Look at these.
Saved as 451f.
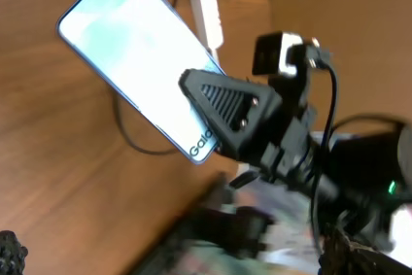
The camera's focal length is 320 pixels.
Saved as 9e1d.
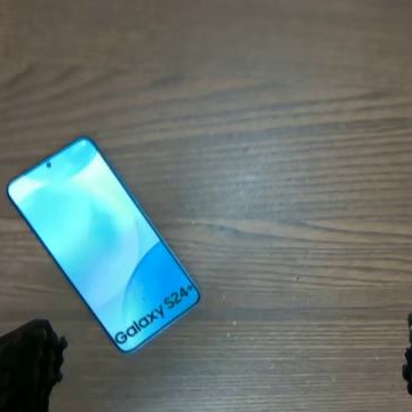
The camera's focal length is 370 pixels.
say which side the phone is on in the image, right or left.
left
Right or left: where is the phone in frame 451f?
left
